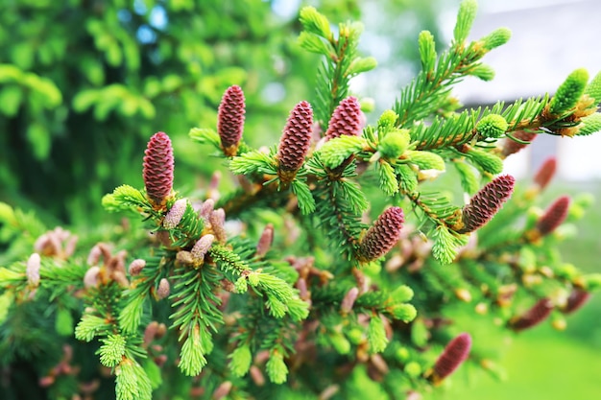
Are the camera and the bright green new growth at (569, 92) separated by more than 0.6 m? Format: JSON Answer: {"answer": false}
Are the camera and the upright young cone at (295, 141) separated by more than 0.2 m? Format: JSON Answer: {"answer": true}
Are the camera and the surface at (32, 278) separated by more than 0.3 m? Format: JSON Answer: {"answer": true}
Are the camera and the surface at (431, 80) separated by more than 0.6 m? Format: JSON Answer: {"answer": false}
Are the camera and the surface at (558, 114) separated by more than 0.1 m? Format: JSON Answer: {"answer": true}
